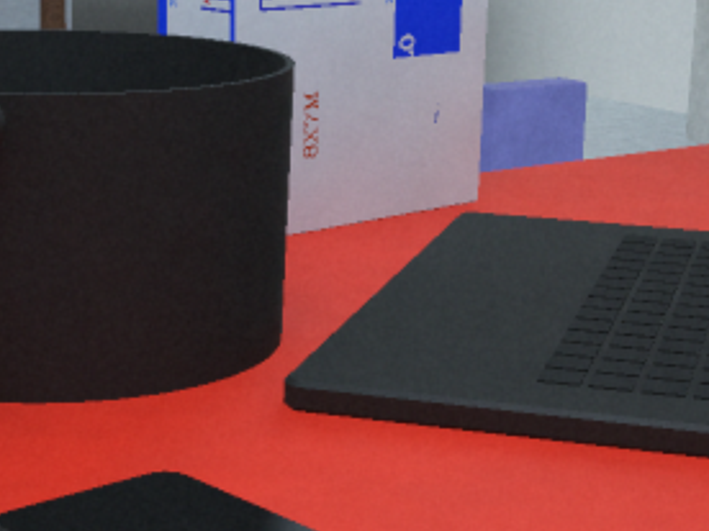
The distance from the pot at (39, 209) to point (253, 67) is seventeen centimetres.
The pot at (39, 209) is at a depth of sixty-six centimetres.
Between point (340, 396) and point (291, 509), the nearer to the camera turns out to be point (291, 509).
Point (250, 409) has a depth from the camera of sixty-eight centimetres.
From the viewpoint of this photo, point (211, 378) is seventy-one centimetres away.
